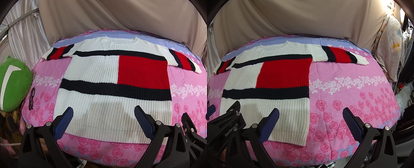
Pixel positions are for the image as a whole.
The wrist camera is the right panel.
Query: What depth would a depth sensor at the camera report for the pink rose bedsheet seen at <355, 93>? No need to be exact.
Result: Approximately 299 millimetres.
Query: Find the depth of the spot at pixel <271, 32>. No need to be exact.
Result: Approximately 512 millimetres.
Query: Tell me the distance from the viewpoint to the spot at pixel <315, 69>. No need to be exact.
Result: Approximately 347 millimetres.
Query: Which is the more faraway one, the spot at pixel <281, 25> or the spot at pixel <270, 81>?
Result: The spot at pixel <281, 25>.
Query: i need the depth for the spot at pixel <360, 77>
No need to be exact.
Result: Approximately 358 millimetres.
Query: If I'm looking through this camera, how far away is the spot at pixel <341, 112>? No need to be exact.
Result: Approximately 248 millimetres.
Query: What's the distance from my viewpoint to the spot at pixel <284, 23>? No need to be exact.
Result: Approximately 436 millimetres.
